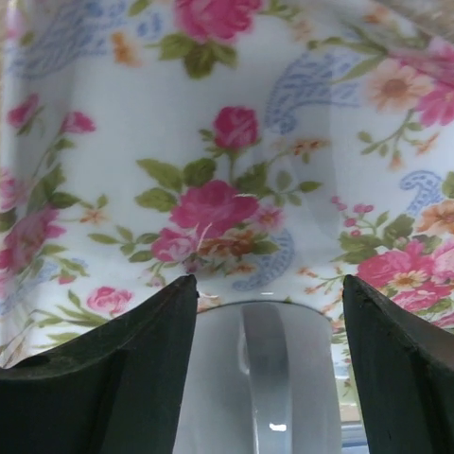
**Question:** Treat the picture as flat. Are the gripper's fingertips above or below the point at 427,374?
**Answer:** Above.

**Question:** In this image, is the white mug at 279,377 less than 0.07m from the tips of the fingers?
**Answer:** Yes.

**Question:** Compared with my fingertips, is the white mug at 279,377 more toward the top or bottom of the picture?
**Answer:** Bottom.

